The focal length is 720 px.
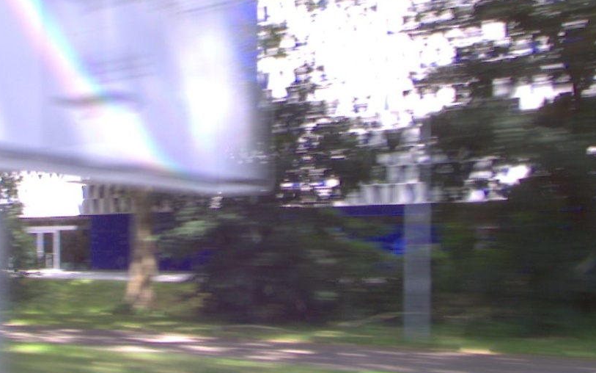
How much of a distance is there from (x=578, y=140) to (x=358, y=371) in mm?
7868

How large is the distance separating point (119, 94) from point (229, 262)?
14.3 meters

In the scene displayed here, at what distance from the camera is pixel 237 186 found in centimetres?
539

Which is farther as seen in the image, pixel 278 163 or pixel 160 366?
pixel 278 163

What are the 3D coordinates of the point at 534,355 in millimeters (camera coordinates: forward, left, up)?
(12353, -3843, -2707)

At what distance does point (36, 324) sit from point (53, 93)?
537 inches

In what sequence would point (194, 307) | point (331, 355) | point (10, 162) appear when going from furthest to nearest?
point (194, 307) → point (331, 355) → point (10, 162)

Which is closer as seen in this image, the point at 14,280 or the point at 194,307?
the point at 194,307

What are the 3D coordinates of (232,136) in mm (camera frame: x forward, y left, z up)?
(5373, 494, 350)

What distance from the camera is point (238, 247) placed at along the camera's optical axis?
17197 mm

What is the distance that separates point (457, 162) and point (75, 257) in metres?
39.5

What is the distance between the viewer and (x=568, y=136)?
1466cm

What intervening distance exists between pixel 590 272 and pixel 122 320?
10843 millimetres

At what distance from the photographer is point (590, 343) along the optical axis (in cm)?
1414

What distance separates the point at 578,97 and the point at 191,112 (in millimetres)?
13658

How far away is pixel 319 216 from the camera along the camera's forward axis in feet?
61.8

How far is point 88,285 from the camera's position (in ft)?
94.8

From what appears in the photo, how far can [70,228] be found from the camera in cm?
3944

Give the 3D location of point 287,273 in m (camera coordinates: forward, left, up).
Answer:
(17.33, 0.29, -2.01)

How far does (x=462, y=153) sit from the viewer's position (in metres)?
15.4

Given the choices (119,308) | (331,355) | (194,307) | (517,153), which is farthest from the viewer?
(194,307)

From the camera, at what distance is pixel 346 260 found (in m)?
17.5

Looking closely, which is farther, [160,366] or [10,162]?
[160,366]
